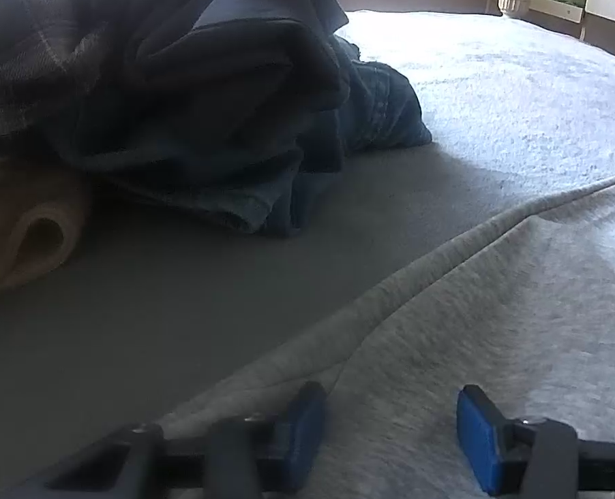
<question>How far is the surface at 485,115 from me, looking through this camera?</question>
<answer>Approx. 40.3 centimeters</answer>
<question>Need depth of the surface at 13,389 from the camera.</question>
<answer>Approx. 16.0 centimeters</answer>
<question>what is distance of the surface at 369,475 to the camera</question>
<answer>Approx. 12.5 centimeters</answer>
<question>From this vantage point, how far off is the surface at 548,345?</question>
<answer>Approx. 15.7 centimeters</answer>
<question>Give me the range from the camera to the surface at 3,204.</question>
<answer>Approx. 20.4 centimeters</answer>
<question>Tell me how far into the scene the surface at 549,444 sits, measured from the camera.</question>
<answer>Approx. 8.4 centimeters</answer>
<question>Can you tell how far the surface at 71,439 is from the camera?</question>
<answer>Approx. 14.4 centimeters</answer>
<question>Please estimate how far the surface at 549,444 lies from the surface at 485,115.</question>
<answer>Approx. 36.8 centimeters</answer>
